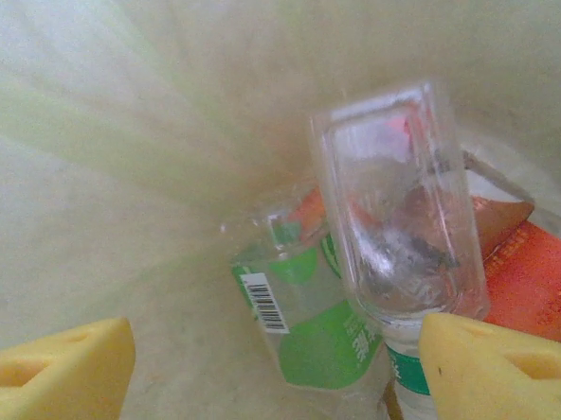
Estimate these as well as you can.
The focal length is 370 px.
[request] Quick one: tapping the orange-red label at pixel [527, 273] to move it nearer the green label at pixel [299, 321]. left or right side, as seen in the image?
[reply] right
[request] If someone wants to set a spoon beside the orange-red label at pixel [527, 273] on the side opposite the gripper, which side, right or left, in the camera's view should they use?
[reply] right
